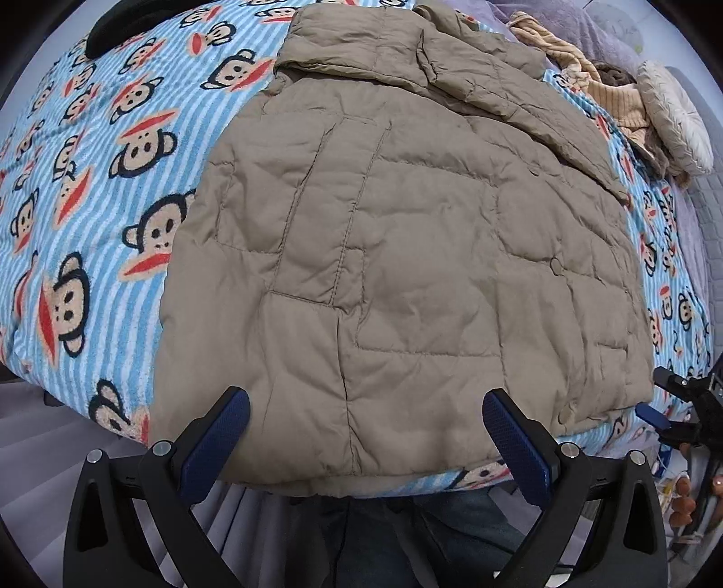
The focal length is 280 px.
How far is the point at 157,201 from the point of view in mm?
166

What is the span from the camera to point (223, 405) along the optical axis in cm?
9.0

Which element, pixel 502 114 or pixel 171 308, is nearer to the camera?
pixel 171 308

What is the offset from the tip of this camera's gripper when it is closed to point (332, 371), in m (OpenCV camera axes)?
(-0.017, -0.002, 0.013)

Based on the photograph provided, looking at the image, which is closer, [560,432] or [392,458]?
[392,458]

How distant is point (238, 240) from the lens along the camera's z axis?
0.151 metres

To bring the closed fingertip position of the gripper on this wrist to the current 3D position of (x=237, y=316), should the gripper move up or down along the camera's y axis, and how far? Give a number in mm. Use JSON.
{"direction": "up", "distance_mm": 31}

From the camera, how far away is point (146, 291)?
14.4 cm

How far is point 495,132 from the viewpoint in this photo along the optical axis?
0.215 metres

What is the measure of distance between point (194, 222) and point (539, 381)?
241 millimetres

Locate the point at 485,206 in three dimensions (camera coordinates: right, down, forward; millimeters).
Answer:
(88, -74, 180)

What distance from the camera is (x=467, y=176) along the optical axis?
18.1cm

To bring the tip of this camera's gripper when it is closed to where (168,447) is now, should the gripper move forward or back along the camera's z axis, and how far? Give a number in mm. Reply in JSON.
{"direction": "back", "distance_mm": 69}

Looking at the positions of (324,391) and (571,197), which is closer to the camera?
(324,391)

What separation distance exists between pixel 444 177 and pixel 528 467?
18.0cm

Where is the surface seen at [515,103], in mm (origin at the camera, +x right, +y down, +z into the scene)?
(172, -234, 218)

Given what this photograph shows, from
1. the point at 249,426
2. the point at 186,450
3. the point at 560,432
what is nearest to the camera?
the point at 186,450

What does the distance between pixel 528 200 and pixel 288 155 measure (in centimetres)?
18.4

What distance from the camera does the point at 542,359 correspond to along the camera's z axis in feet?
0.541

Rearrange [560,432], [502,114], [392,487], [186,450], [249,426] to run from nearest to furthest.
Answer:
[186,450]
[249,426]
[392,487]
[560,432]
[502,114]

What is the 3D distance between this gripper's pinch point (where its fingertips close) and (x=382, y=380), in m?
0.018

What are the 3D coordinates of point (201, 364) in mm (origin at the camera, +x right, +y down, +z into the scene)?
(-79, 27, 117)

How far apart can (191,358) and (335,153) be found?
0.501 ft

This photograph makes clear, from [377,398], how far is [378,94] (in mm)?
239

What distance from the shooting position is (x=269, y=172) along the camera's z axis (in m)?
0.155

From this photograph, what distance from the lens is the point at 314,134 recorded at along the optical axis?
0.168 metres

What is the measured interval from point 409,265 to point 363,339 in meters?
0.050
